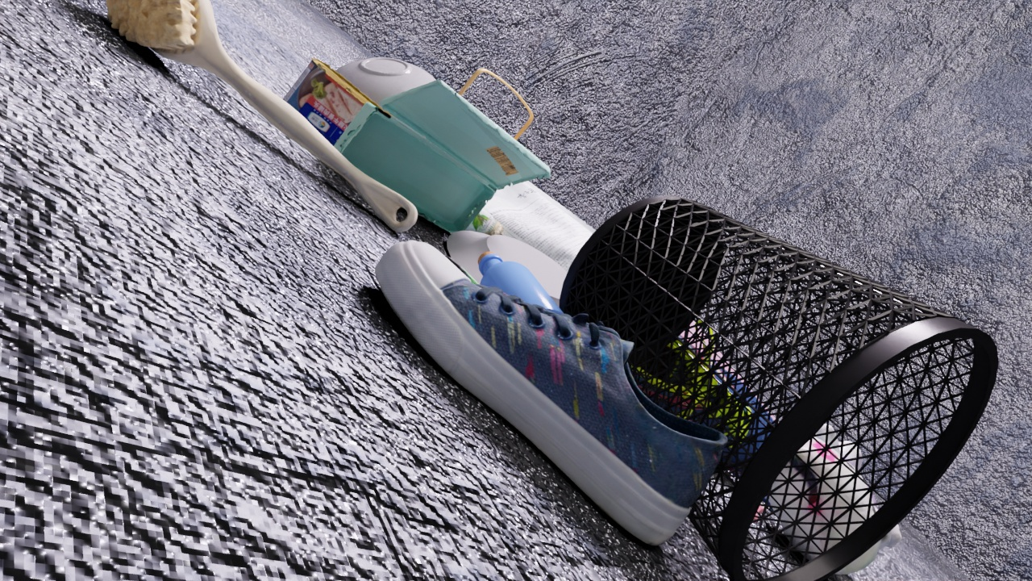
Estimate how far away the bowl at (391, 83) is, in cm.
79.4
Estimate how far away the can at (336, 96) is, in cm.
70.5
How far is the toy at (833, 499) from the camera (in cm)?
73.8
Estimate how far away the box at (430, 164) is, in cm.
69.7
